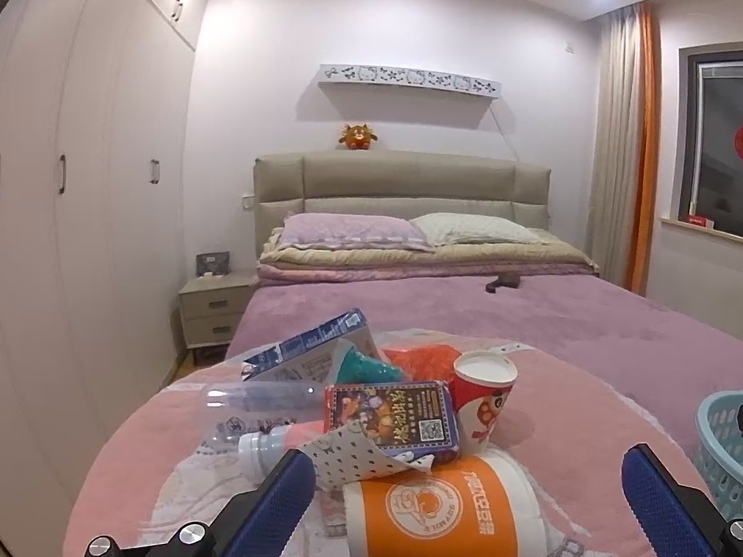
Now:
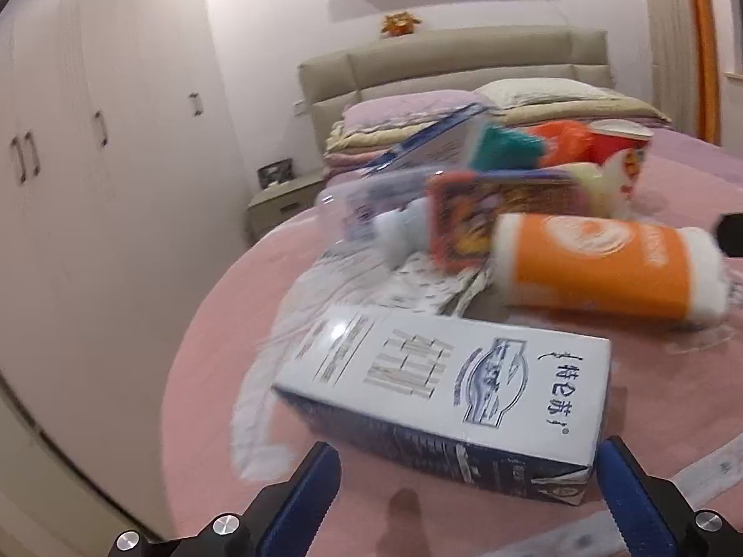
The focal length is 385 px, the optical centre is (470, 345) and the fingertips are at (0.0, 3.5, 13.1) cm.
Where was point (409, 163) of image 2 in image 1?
[285, 370]
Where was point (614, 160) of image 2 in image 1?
[469, 407]
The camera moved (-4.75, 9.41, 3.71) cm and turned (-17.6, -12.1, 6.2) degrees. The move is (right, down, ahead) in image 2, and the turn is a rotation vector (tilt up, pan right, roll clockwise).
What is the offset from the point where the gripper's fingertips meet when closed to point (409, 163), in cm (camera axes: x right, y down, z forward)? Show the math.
Match in image 1: (285, 370)
Lens distortion: too large to triangulate
Depth by eye ≈ 30.7 cm
Right of the camera ≈ -5.3 cm
Down from the camera ≈ -16.0 cm
Offset = (right, down, depth) − fingertips = (-5.3, -16.0, 30.7) − (0.0, 3.5, 13.1) = (-5.3, -19.5, 17.6) cm
Between the fingers? no
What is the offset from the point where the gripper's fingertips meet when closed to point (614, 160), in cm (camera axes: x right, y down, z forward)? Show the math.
Match in image 1: (469, 407)
Lens distortion: too large to triangulate
Depth by eye ≈ 25.4 cm
Right of the camera ≈ 11.0 cm
Down from the camera ≈ -14.2 cm
Offset = (right, down, depth) − fingertips = (11.0, -14.2, 25.4) − (0.0, 3.5, 13.1) = (11.0, -17.7, 12.3) cm
Between the fingers? no
